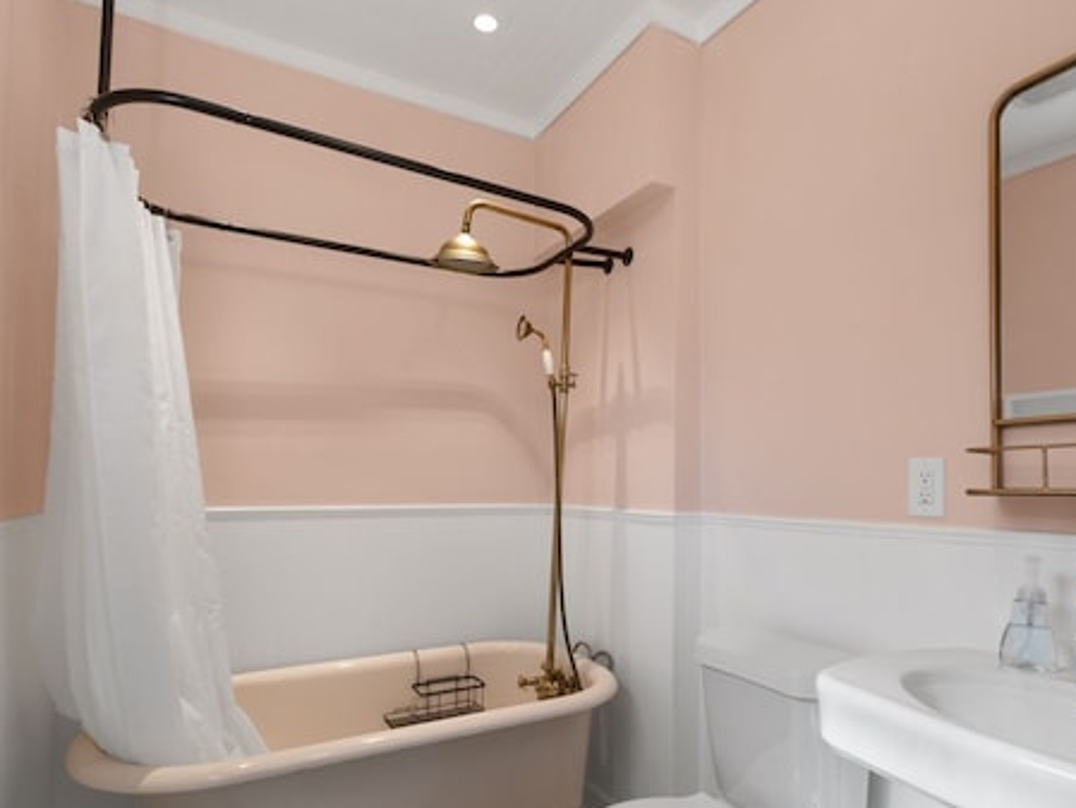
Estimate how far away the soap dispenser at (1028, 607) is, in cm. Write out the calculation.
Edge pixels: (1028, 556), (1055, 671)
True size ≈ 20.5 cm
Apparent size = √((1055 - 1028)² + (671 - 556)²) = 118 px
Focal length ≈ 650 px
Depth = focal length × true size / apparent size = 650 × 20.5 / 118 = 112.9 cm
